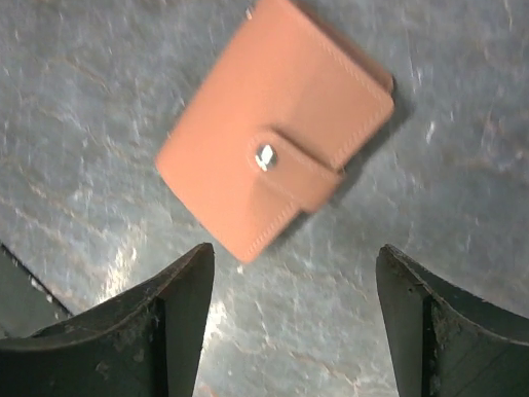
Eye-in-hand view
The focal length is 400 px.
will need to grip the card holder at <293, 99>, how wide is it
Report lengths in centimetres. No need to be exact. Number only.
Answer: 11
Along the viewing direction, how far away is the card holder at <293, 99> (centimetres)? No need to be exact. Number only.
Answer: 16
